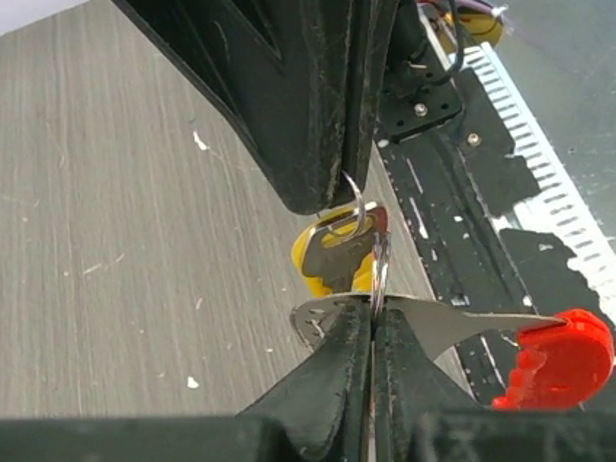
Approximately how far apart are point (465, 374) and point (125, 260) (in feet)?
1.001

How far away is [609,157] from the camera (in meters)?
0.458

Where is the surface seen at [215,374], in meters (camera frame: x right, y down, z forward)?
(-0.067, 0.106, 0.475)

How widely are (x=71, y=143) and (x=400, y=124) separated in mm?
335

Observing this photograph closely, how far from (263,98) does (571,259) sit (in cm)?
35.5

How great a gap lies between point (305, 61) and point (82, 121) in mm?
596

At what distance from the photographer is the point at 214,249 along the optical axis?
53.3 centimetres

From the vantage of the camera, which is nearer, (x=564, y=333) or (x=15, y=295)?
(x=564, y=333)

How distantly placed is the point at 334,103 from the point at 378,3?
2.1 centimetres

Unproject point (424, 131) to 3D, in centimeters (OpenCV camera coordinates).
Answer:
(10.0, -8.4, 52.4)

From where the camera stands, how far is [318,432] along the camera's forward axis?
0.076m

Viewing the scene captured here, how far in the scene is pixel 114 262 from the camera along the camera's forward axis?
1.837 ft

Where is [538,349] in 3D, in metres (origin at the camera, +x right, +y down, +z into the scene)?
(0.069, 0.036, 0.182)

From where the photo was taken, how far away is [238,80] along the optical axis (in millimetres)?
139

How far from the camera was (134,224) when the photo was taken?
1.884 feet

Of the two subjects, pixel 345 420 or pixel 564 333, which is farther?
pixel 564 333

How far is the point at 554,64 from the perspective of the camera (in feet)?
1.703

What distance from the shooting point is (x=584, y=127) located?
0.479m

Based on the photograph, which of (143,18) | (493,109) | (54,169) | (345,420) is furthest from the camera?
(54,169)

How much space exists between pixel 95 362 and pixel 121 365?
0.024 meters

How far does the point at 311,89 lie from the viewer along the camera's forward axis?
0.407 ft

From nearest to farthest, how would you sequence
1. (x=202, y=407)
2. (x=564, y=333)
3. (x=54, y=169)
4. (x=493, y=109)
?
(x=564, y=333) → (x=202, y=407) → (x=493, y=109) → (x=54, y=169)

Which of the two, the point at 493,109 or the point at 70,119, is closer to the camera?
the point at 493,109
